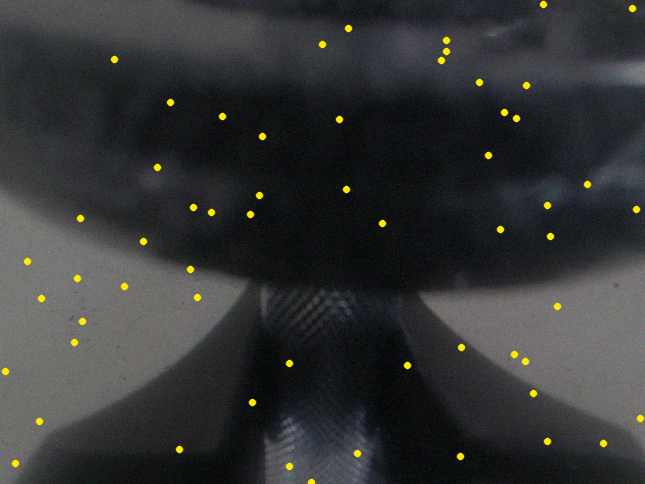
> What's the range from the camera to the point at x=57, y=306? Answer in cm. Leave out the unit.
19.9
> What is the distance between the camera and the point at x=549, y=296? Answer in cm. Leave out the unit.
23.2
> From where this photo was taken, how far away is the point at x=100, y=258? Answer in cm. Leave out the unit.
20.3
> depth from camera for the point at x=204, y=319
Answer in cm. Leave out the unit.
20.6
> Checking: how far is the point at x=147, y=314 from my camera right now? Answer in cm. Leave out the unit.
20.4
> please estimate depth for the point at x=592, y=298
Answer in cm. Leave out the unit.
23.5
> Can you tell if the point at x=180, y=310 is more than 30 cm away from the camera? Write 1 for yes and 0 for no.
0
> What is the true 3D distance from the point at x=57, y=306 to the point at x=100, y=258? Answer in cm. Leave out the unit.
2.5
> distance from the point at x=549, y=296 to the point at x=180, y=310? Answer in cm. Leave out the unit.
16.6
